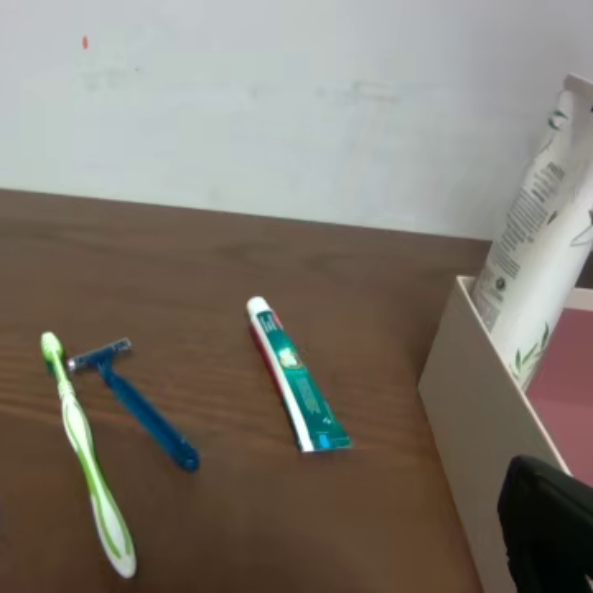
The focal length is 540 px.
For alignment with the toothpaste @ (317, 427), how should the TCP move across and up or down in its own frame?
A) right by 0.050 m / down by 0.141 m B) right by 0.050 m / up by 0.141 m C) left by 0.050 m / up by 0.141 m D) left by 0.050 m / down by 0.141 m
A
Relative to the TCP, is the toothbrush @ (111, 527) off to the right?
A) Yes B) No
B
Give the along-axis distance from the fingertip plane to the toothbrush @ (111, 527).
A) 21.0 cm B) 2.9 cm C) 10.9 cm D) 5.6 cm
C
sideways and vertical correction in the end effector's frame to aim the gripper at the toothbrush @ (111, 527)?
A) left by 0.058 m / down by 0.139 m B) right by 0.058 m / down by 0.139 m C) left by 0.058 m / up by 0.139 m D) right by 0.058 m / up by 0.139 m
A
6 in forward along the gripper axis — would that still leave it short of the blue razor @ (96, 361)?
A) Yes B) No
A
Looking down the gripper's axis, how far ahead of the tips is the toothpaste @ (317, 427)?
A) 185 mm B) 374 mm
A
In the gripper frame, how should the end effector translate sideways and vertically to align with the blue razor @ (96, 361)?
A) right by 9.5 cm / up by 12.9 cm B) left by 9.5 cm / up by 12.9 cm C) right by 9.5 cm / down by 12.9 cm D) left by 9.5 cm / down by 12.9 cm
D
